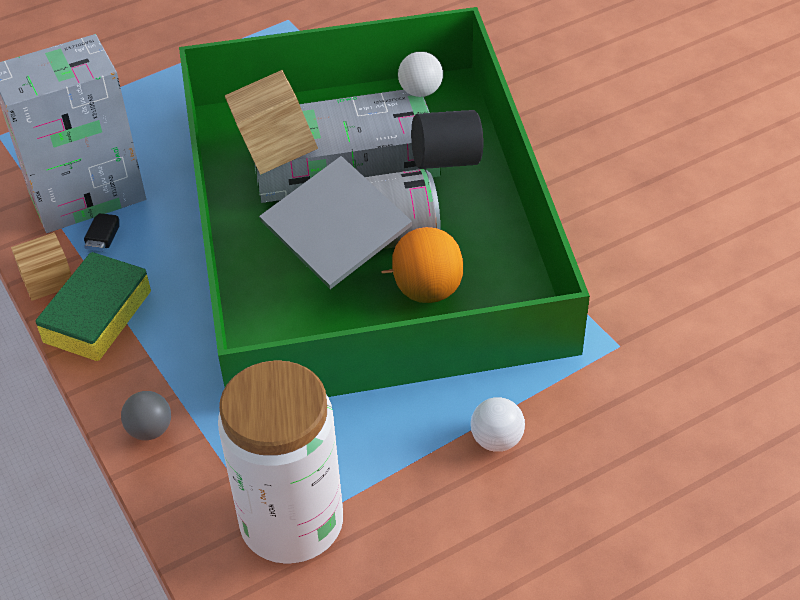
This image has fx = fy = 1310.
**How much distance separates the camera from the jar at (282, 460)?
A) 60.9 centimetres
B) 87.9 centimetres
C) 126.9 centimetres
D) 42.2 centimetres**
B

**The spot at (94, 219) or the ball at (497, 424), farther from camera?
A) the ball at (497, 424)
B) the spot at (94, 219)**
B

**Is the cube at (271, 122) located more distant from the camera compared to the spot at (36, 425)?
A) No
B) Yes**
A

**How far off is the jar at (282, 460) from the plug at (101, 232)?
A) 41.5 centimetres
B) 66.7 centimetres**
A

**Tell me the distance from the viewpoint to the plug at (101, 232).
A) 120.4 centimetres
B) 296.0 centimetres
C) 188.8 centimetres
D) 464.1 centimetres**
A

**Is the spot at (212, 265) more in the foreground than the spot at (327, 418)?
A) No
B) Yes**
A

